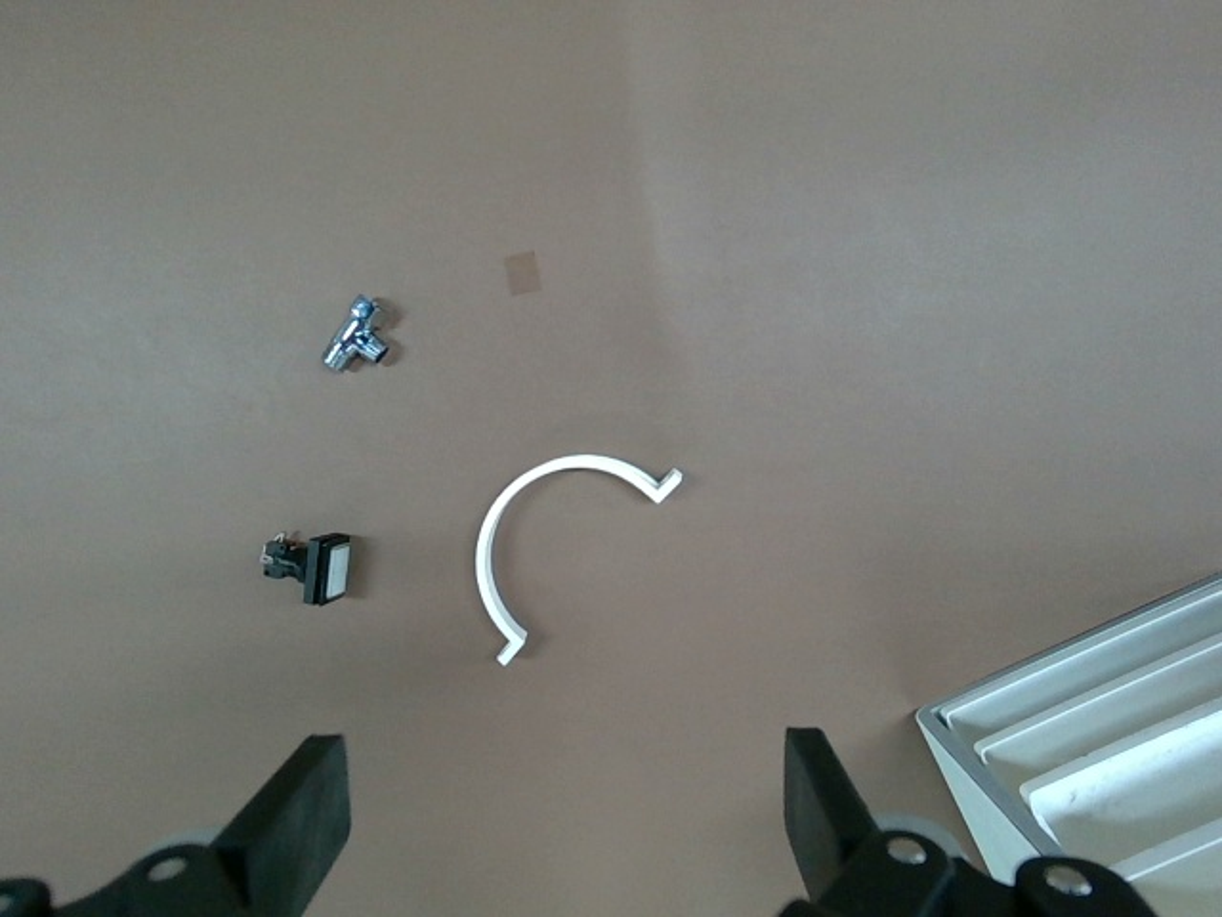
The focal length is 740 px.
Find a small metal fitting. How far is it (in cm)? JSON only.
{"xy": [358, 339], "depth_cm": 55.0}
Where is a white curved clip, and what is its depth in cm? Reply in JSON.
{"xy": [575, 463], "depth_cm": 55.9}
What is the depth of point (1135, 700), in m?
0.489
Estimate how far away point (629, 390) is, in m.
0.563
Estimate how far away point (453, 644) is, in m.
0.582
